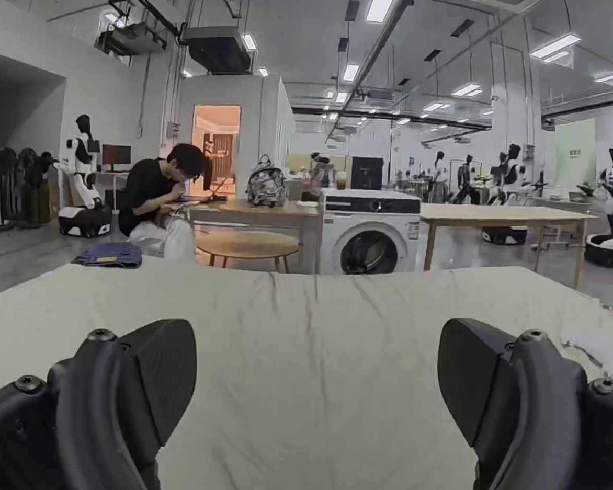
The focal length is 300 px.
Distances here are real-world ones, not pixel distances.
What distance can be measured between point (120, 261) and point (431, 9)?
320.36 inches

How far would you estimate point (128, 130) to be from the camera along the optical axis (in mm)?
5288

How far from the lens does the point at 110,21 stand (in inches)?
154.67

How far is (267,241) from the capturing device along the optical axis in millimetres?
2117

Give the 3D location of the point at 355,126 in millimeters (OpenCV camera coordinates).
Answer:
(1420, -3389, 8005)

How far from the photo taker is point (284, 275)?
1.189 metres

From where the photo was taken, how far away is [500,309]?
838mm

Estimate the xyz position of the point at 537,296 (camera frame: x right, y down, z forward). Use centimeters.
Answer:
(84.9, 23.8, 89.6)

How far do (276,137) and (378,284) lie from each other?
6.016m

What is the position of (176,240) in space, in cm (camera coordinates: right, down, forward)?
(-80.0, -0.6, 174.1)

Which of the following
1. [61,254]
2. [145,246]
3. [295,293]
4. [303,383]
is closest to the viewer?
[303,383]

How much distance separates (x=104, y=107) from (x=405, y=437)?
6387mm

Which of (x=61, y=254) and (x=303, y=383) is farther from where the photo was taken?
(x=61, y=254)

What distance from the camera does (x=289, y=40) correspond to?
7.175m

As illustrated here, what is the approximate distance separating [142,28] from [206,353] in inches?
239.10

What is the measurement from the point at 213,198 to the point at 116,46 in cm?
531.4

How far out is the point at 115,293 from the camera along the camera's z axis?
810 mm

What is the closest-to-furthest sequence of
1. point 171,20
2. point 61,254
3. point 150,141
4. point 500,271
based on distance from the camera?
point 500,271 → point 61,254 → point 171,20 → point 150,141

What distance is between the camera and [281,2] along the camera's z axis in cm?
567.4

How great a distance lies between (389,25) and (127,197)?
505.2 cm

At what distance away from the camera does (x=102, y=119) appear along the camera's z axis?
447.5cm

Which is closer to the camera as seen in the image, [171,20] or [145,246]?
[145,246]

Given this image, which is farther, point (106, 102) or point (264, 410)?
point (106, 102)
